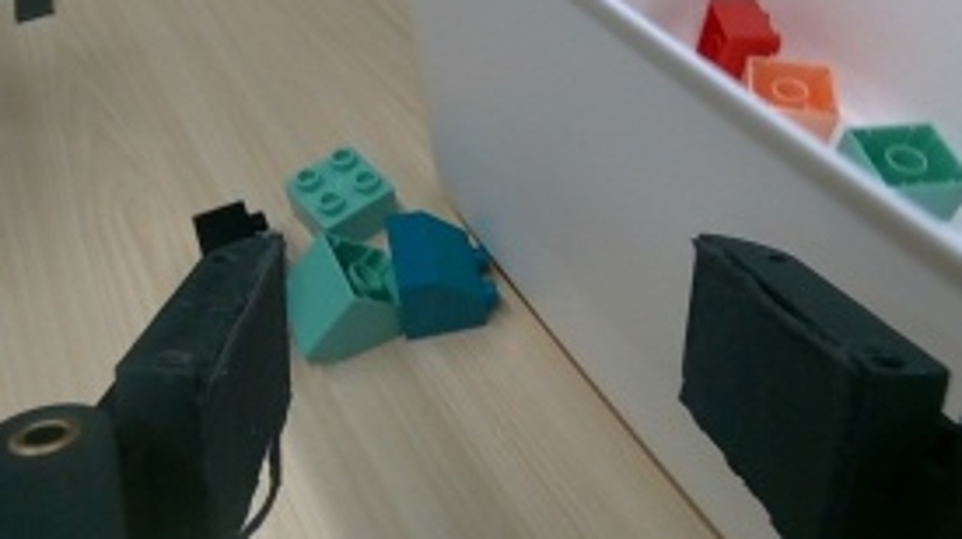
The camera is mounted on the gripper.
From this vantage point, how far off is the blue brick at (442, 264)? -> About 249mm.
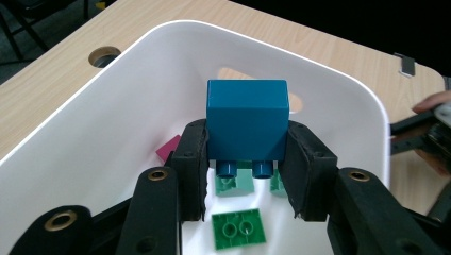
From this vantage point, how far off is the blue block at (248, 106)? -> About 95mm.
